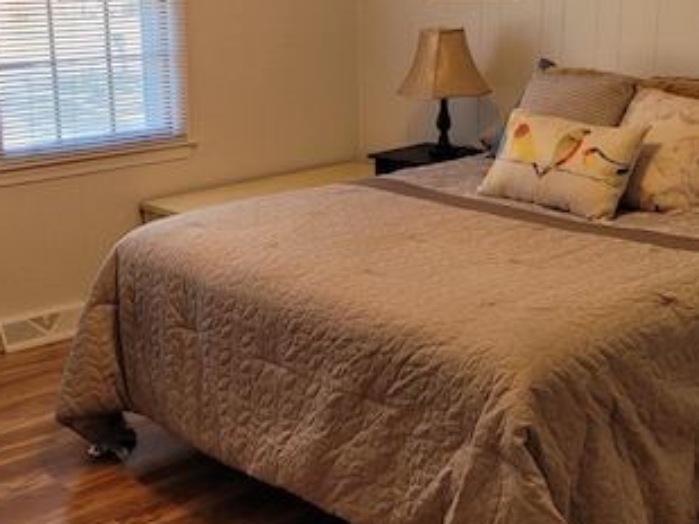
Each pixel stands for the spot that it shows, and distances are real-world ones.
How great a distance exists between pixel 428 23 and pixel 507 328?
2610mm

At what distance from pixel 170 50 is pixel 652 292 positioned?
8.06 feet

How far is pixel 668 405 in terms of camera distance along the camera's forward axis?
7.14 feet

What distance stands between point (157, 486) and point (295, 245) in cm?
75

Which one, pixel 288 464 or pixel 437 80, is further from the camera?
pixel 437 80

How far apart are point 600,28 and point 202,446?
6.93ft

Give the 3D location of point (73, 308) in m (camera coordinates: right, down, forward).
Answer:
(-1.03, 0.17, 4.08)

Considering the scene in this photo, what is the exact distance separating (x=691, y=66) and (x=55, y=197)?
2.25m

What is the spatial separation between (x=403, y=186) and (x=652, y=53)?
1.03 m

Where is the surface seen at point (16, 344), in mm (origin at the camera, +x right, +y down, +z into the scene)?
(-1196, 297, 3904)

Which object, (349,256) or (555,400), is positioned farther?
(349,256)

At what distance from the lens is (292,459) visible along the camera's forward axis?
2401 mm

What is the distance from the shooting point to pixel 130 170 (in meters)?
4.14

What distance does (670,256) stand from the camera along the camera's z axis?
2513mm

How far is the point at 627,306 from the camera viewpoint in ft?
7.17

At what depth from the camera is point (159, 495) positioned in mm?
2794

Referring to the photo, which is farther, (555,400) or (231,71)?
(231,71)

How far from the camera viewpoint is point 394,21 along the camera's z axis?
181 inches

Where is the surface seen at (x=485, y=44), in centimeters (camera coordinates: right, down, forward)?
(52, -84, 426)

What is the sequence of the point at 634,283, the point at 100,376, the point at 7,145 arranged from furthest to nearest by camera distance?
the point at 7,145
the point at 100,376
the point at 634,283

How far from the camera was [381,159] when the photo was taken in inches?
169

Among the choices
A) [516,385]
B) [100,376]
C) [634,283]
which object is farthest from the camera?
[100,376]

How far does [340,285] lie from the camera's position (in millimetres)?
2358
